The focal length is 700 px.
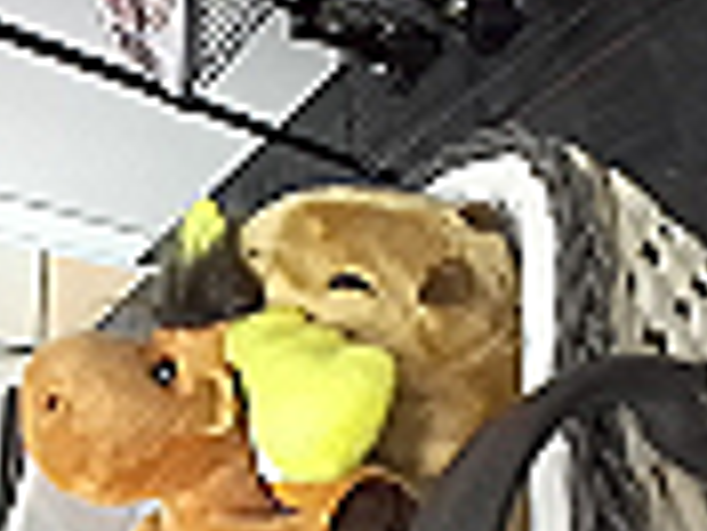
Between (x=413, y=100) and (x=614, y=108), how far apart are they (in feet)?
1.642

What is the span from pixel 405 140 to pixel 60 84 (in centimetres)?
84.1

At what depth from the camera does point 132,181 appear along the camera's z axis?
203.6 centimetres

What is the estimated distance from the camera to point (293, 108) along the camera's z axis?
1.871 m

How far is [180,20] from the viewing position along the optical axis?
3.186 ft

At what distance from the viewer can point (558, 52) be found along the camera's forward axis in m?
1.323

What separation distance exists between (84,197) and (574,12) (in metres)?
1.425

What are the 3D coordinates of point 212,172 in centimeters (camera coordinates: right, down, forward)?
(-42.0, -27.3, 208.2)

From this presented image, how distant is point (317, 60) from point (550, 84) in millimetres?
627

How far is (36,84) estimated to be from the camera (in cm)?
165.9

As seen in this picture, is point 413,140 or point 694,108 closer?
point 694,108

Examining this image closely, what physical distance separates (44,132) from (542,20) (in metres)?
1.236

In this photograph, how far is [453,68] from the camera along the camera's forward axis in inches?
59.89

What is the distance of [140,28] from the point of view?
1.045 metres

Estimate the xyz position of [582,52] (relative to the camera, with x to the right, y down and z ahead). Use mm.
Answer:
(397, -369, 1281)

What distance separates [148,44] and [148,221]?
123.7 centimetres

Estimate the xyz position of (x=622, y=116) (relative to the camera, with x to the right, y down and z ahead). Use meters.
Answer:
(0.434, -0.239, 1.190)

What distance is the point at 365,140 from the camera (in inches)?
66.74

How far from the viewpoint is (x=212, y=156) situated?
2.011m
